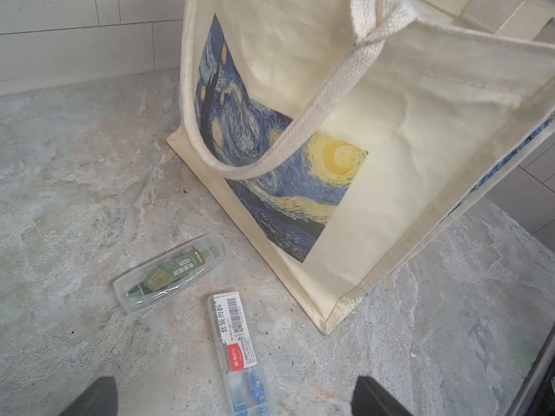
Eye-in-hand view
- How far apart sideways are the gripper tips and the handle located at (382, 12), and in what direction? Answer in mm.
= 71 right
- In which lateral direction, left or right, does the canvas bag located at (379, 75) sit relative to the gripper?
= right
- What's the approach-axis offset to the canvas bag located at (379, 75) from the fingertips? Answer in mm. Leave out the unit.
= 128
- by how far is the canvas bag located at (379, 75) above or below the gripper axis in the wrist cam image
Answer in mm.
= 79 up
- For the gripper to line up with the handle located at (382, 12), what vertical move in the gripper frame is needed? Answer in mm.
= 106 up
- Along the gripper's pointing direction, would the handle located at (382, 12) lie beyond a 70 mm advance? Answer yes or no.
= yes
